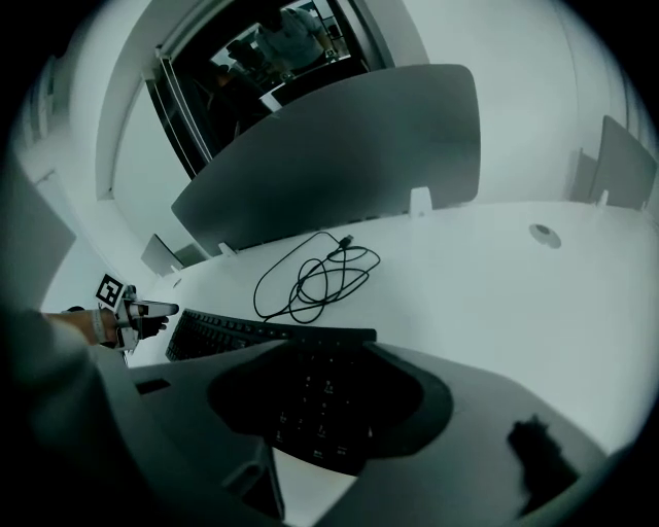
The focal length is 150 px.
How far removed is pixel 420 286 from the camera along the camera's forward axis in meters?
0.177

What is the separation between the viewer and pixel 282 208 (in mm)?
322

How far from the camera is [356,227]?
1.038 ft

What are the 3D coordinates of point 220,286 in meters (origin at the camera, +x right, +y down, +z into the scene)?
(-0.292, 0.063, 0.356)

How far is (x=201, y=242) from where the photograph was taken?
1.514 ft

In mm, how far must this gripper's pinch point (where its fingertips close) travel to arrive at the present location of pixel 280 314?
137

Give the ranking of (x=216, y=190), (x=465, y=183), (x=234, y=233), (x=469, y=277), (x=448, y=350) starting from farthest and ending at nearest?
(x=234, y=233)
(x=216, y=190)
(x=465, y=183)
(x=469, y=277)
(x=448, y=350)

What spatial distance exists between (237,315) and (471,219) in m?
0.462

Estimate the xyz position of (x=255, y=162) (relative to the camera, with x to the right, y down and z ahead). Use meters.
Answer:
(-0.146, -0.194, 0.250)

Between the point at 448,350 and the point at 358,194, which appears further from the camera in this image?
the point at 358,194

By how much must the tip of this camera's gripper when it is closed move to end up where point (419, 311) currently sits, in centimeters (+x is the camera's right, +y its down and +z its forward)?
(10.6, 0.2, 5.1)

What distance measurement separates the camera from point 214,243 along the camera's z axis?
452 millimetres

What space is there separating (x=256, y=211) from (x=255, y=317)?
0.795 ft

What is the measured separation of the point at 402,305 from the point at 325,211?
23.2 cm

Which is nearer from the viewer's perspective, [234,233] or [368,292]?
[368,292]

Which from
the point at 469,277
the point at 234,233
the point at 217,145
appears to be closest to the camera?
the point at 469,277

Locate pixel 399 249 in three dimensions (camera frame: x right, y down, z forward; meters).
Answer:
(0.107, -0.021, 0.233)

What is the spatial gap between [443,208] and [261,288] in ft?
1.296

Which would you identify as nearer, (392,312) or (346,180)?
(392,312)

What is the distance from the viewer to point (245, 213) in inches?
13.66

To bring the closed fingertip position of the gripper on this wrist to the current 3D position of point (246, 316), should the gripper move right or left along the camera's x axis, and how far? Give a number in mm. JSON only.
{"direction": "left", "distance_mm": 143}

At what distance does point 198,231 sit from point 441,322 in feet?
2.143

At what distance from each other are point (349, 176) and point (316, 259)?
0.527ft

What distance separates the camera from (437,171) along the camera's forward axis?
0.208m

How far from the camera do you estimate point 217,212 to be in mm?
354

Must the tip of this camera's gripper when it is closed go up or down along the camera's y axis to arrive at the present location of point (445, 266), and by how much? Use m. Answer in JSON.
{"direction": "up", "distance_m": 0.049}

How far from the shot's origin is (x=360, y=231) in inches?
11.93
